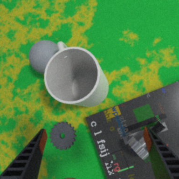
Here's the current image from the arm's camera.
What is the depth value of pixel (52,71) (mm)? Maybe 233 millimetres.
What's the camera depth reading for the book @ (146,110) (mm)? Estimated at 272 millimetres.
I'd like to know which is nearer the camera: the gear @ (58,138) or the bolt @ (141,142). It looks like the bolt is nearer.
Could you estimate how far the mug @ (75,77) is from the camera (mm)? Roughly 323 millimetres.
distance the ball @ (42,54) and the bolt @ (141,142)
(in mm) Straight line: 224 millimetres.
Depth estimate for the ball @ (42,54), please. (in mm) 278 millimetres or so.
At what distance from the camera does pixel (166,41) appear (mm)? It's roughly 297 millimetres from the lens.
